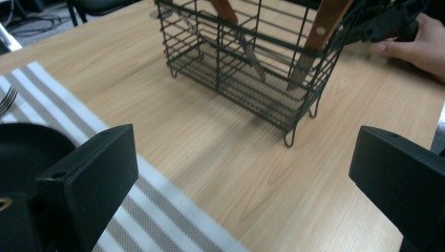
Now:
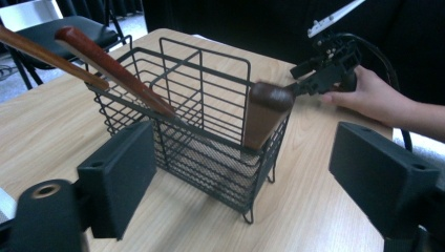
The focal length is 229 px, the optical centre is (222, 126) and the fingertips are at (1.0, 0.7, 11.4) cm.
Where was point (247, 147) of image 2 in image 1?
[308, 48]
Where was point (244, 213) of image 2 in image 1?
[285, 137]
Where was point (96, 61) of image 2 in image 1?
out of view
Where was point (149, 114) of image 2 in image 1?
[213, 23]
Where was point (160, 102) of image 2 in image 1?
[228, 5]
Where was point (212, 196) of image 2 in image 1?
[259, 117]
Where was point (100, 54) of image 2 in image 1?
out of view
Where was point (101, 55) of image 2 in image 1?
out of view
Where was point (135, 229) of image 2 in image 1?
[184, 138]
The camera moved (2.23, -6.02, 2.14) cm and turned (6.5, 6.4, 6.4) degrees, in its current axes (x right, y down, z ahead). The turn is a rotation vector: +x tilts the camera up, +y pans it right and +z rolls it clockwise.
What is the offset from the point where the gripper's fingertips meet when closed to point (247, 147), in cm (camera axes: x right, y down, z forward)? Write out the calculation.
In image 1: (308, 48)
Lens distortion: small
Without the rotation = (308, 48) rotated by (-6.5, -6.4, -6.4) degrees = (271, 71)
Parallax in y = 71 − 147 = -76 px
Pixels from centre = 71 − 126 = -55 px
Depth = (focal length × move down − pixels from centre × move ahead) / parallax = (229 × (-6.02) − (-55) × 2.14) / (-76) = (-1378.58 − (-117.7)) / (-76) = -1260.88 / (-76) = 16.6 cm
Right of the camera = (x − centre x) × depth / focal length = (247 − 222) × 16.6 / 229 = 1.8 cm
Down from the camera = (y − centre y) × depth / focal length = (147 − 126) × 16.6 / 229 = 1.5 cm
Offset = (right, down, depth) − fingertips = (1.8, 1.5, 16.6) − (1.0, 0.7, 11.4) = (0.8, 0.8, 5.2) cm
Between the fingers? no
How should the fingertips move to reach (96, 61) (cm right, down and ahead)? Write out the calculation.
In image 1: out of view, so can't triangulate
Depth by eye ≈ 13.4 cm
Right of the camera = (x − centre x) × depth / focal length = (96 − 222) × 13.4 / 229 = -7.4 cm
Down from the camera = (y − centre y) × depth / focal length = (61 − 126) × 13.4 / 229 = -3.8 cm
Offset = (right, down, depth) − fingertips = (-7.4, -3.8, 13.4) − (1.0, 0.7, 11.4) = (-8.4, -4.5, 2.0) cm
Between the fingers? no
